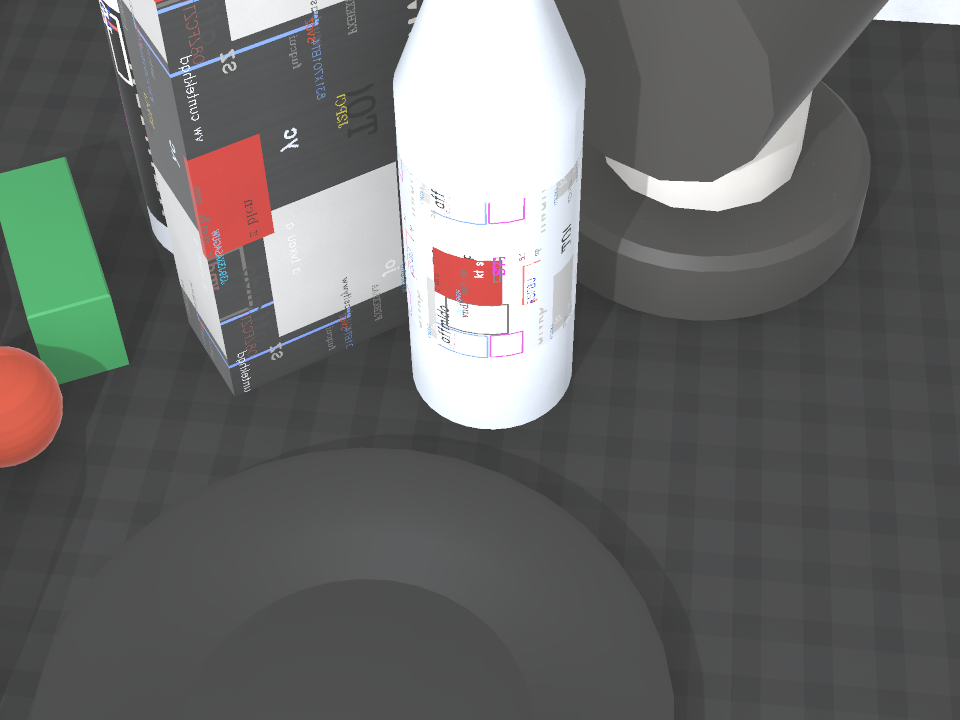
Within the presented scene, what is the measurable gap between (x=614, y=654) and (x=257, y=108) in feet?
0.675

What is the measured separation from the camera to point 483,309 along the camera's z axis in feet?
1.795

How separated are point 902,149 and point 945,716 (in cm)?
26.5

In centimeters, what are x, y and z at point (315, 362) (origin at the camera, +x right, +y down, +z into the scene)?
(-6.2, 0.1, 61.9)

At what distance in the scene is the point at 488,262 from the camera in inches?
20.85

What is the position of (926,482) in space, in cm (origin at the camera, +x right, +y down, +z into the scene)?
(15.8, 4.3, 57.9)

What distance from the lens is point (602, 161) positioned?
2.089 ft

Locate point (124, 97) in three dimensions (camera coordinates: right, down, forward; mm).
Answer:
(-131, -97, 604)

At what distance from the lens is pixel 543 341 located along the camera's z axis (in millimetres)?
569

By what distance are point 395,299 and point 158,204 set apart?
102 mm

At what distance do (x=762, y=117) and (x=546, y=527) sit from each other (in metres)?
0.153

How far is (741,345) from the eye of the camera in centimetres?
62.1

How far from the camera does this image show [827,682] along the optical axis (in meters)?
0.529

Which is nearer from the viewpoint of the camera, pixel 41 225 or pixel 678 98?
pixel 678 98

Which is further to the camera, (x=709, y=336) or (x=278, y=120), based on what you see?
(x=709, y=336)

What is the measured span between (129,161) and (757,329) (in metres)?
0.271

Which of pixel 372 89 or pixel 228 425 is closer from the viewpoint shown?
pixel 372 89

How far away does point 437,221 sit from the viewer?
523 millimetres

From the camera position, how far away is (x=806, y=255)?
2.007 feet

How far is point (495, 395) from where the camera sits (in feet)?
1.910

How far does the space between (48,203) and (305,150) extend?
132 mm
